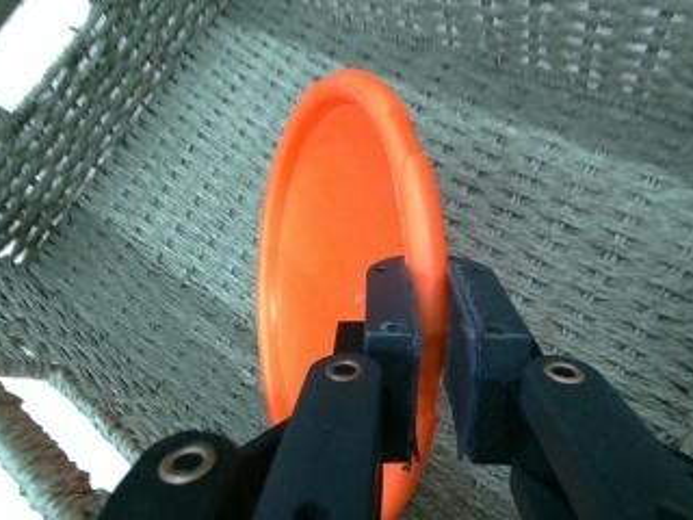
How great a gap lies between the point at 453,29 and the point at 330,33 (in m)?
0.093

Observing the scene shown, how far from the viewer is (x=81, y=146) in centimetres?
32.0

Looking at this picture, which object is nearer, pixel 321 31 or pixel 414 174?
pixel 414 174

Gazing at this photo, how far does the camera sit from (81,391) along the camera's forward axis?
0.206 m

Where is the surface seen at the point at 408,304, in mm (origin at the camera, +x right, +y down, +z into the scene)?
(11, 8, 83)

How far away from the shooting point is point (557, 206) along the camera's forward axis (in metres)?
0.227

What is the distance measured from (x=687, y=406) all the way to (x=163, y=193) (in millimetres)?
308

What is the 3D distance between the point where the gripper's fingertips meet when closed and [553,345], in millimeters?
127

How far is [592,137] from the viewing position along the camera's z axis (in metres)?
0.229

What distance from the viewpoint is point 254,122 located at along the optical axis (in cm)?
30.9

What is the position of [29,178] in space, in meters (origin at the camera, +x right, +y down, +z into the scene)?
(-0.197, -0.051, 0.305)

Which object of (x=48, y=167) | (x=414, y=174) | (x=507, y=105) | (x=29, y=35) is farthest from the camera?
(x=29, y=35)

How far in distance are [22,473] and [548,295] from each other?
20.7 cm

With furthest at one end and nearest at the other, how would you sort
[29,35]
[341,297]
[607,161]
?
[29,35] → [607,161] → [341,297]

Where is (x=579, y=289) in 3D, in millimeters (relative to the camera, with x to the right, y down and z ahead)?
(108, 14, 211)

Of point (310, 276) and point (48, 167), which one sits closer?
point (310, 276)

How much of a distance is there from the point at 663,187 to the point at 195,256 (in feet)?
0.838

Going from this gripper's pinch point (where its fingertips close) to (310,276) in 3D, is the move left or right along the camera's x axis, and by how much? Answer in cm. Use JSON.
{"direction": "left", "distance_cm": 3.2}

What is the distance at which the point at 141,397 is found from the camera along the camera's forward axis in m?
0.235

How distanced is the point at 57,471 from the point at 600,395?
6.05 inches

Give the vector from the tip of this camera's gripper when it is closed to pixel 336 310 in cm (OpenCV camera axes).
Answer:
(-2.0, 1.5, 9.0)

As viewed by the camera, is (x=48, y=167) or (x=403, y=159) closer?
(x=403, y=159)

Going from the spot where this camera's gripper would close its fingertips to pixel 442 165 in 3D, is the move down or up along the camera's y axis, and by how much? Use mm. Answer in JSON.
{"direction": "up", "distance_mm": 58}

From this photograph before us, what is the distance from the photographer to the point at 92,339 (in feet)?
0.926

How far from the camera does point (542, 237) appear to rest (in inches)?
8.83

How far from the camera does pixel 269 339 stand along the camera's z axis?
231 mm

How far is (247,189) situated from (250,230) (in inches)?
1.11
